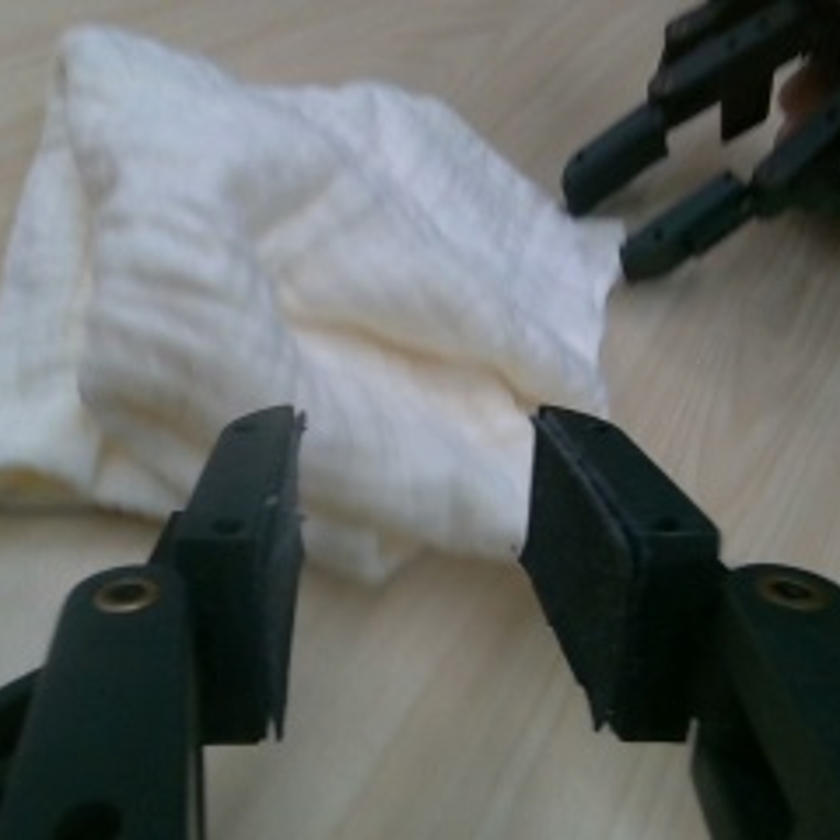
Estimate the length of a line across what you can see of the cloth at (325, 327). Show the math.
Actual size ≈ 15.0 cm
Opposite edges: (4, 260), (603, 385)
Size in pixels = √((603 − 4)² + (385 − 260)²) = 612 px
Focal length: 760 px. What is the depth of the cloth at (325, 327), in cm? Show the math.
Distance from the camera = focal length × actual size ÷ size in pixels = 760 × 15.0 ÷ 612 = 18.6 cm
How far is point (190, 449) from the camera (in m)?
0.152
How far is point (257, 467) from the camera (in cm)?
8.7
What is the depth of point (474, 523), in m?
0.162
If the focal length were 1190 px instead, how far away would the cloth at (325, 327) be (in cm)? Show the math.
Distance from the camera = focal length × actual size ÷ size in pixels = 1190 × 15.0 ÷ 612 = 29.2 cm
